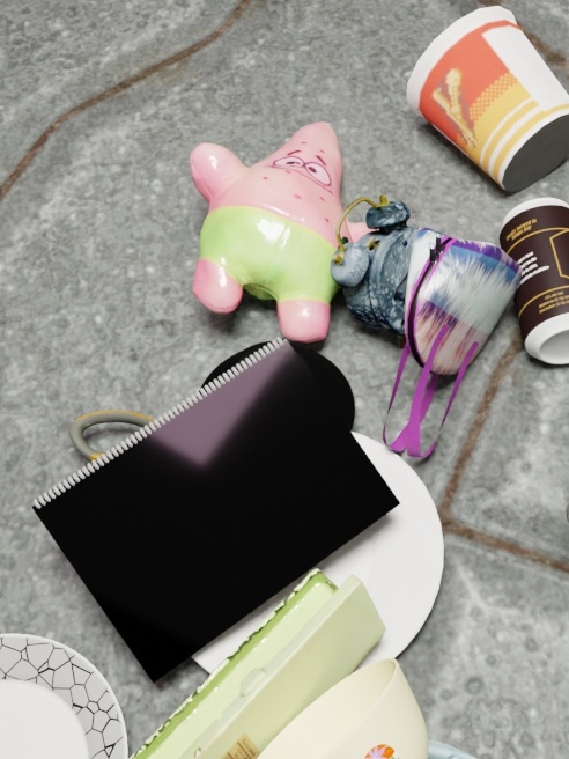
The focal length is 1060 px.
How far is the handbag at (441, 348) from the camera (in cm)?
81.8
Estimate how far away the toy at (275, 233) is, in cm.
90.6
